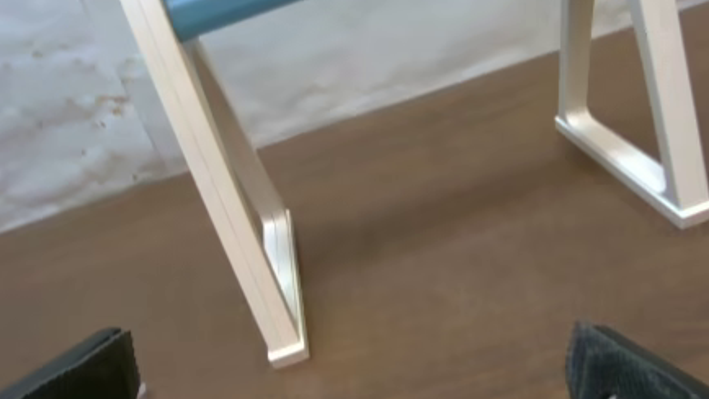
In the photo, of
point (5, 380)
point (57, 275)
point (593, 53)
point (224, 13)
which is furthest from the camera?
point (593, 53)

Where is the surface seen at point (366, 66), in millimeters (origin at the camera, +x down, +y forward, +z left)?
(-158, 628, -14)

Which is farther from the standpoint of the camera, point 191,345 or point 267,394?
point 191,345

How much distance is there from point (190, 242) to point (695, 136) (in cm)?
43.0

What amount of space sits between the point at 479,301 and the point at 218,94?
23.4 cm

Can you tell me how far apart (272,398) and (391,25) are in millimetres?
428

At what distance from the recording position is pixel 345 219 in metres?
0.48

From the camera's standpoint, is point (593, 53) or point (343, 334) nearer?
point (343, 334)

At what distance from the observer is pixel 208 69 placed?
0.36 meters

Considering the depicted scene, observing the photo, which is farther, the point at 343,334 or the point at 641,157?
the point at 641,157

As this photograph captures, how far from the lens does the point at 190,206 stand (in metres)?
0.59

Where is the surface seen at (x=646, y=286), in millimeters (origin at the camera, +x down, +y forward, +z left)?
(54, 334, -180)

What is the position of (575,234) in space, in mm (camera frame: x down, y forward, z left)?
(25, 387, -159)

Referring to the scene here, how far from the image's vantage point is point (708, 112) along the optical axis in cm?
45.8

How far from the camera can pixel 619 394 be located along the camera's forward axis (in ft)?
0.27

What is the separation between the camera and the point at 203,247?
51.5cm

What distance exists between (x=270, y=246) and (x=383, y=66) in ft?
0.92

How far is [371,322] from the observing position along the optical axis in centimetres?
37.7

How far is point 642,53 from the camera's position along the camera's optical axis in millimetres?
322

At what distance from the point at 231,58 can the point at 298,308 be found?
0.34 m

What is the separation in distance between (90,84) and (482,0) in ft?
1.51

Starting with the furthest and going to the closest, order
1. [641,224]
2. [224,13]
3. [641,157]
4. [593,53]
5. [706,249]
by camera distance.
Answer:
[593,53] > [641,157] > [641,224] > [706,249] > [224,13]

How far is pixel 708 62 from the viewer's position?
0.52 meters
